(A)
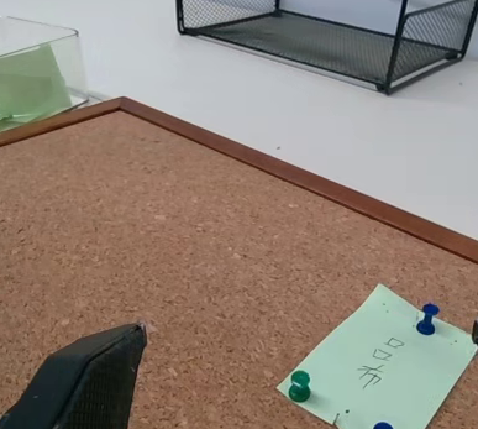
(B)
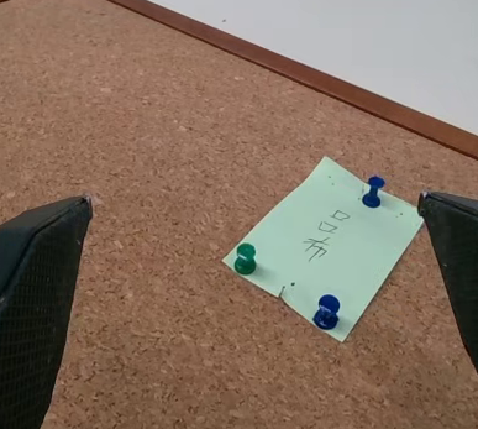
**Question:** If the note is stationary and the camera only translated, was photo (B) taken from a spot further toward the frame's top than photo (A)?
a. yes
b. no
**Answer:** b

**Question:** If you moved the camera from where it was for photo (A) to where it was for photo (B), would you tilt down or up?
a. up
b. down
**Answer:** b

